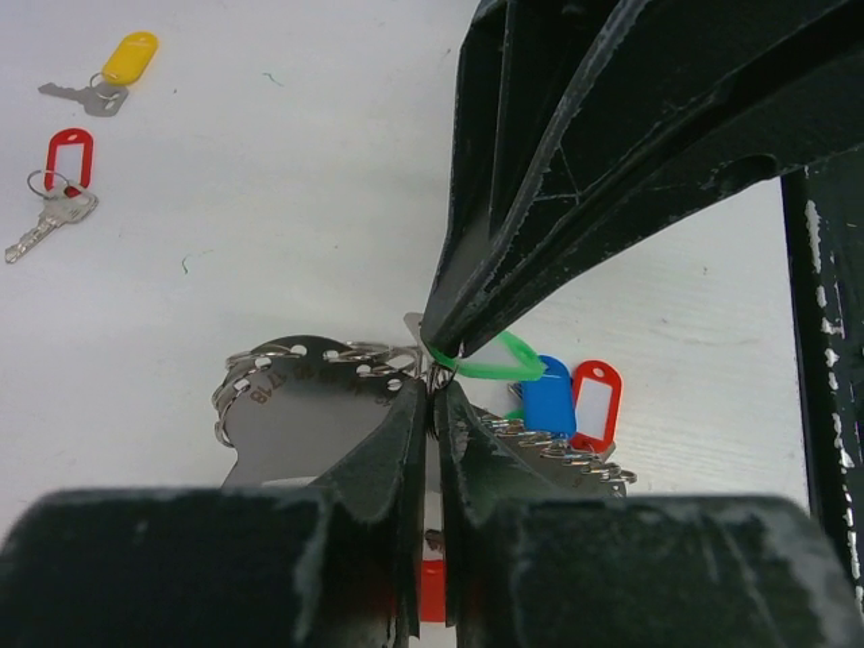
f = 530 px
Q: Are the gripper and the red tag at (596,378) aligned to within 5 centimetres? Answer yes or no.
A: no
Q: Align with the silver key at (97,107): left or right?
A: left
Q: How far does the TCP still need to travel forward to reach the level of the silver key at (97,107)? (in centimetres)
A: 21.6 centimetres
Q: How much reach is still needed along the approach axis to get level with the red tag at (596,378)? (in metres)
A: 0.055 metres
